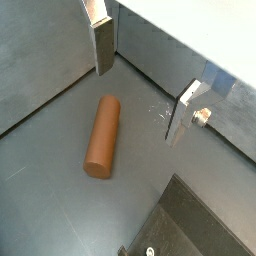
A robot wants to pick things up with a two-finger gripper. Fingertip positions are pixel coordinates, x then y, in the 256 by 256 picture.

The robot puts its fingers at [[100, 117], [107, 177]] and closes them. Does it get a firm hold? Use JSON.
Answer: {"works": false, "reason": "too_narrow"}

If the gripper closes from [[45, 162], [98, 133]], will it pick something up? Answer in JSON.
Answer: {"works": false, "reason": "finger_hits_object"}

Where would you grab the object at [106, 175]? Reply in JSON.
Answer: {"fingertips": [[88, 137], [122, 143]]}

